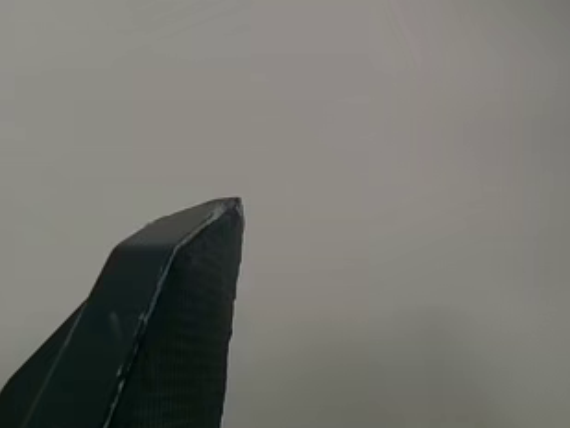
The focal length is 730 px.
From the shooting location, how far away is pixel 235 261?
0.103 meters

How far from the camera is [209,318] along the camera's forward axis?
88mm

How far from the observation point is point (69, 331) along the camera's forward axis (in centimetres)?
7.1

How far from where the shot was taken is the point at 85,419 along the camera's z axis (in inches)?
2.48

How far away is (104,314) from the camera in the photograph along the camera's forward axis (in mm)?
72

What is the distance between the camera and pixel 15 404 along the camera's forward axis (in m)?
0.067
